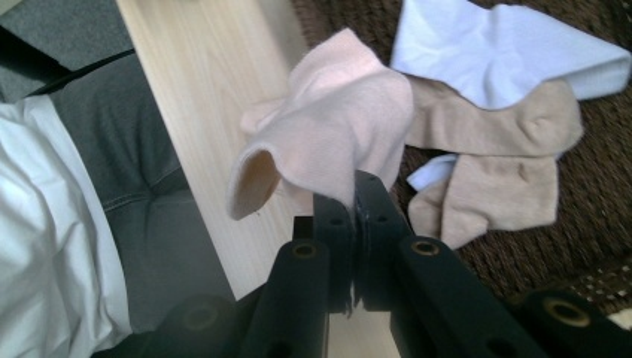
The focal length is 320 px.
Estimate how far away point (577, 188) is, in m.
0.281
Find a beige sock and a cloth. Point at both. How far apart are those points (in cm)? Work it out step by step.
Beige sock: pixel (498, 194), depth: about 26.1 cm
Cloth: pixel (492, 51), depth: about 27.0 cm
Difference across the image: about 12.0 cm
Depth difference = 27.0 - 26.1 = 0.9 cm
Distance = sqrt(difference across the image^2 + depth difference^2) = sqrt(12.0^2 + 0.9^2) = 12.0 cm
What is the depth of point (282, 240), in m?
0.319
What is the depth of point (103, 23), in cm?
102.3
